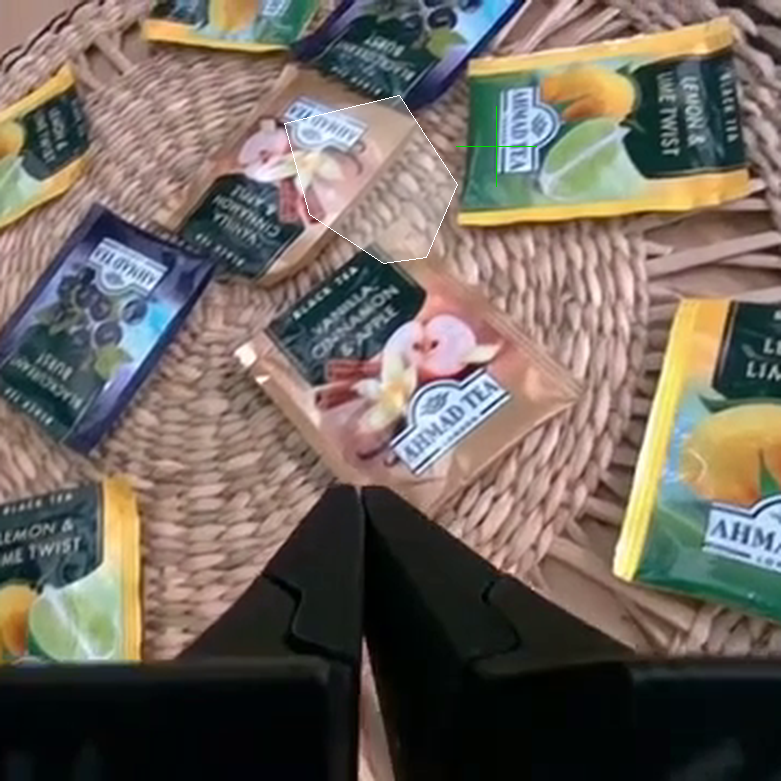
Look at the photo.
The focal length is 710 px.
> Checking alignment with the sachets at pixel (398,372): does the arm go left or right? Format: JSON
{"answer": "right"}
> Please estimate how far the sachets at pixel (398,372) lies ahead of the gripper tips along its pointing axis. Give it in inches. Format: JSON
{"answer_in": 3.3}
